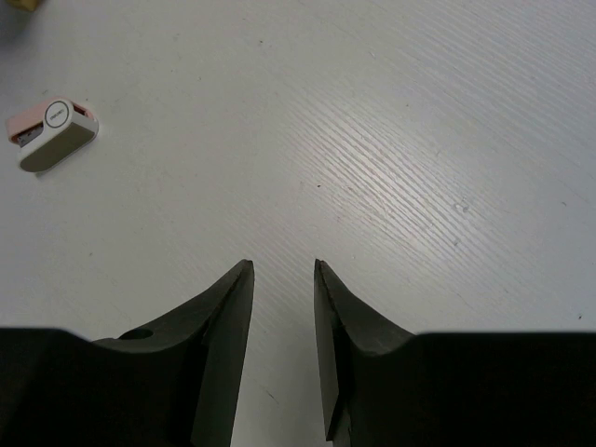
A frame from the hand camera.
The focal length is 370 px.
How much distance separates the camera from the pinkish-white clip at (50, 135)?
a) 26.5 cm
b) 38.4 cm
a)
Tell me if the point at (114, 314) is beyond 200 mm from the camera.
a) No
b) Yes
b)
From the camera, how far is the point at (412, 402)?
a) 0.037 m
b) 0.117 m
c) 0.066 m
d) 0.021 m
a)
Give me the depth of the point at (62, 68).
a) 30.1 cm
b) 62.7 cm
a)
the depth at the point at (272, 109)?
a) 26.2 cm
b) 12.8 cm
a)
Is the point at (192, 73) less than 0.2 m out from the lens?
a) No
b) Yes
a)
